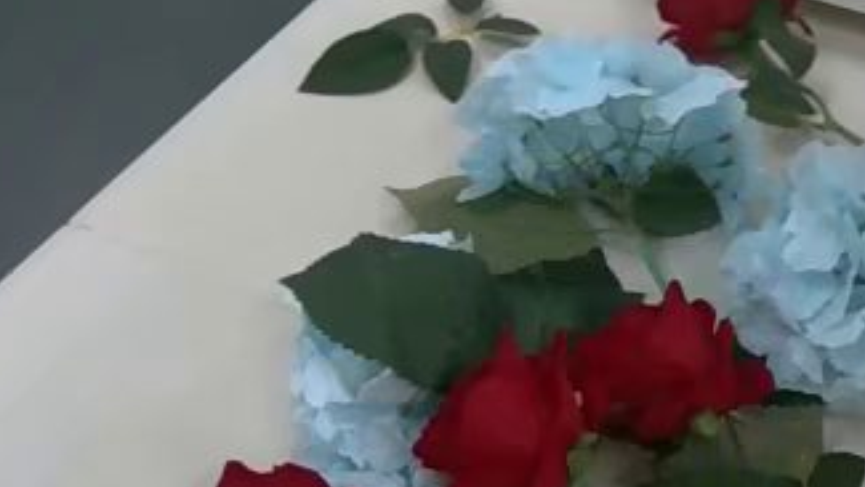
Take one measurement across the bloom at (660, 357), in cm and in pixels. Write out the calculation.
Real span ≈ 5.9 cm
Edges: (639, 307), (690, 427)
Span in pixels = sqrt((690 - 639)^2 + (427 - 307)^2) = 130 px
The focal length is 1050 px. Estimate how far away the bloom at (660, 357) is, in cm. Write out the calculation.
Depth = focal length * real span / span in pixels = 1050 * 5.9 / 130 = 47.7 cm
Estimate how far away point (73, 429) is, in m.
0.490
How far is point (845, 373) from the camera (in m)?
0.473
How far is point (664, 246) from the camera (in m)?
0.590
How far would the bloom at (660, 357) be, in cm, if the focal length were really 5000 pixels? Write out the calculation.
Depth = focal length * real span / span in pixels = 5000 * 5.9 / 130 = 226.9 cm
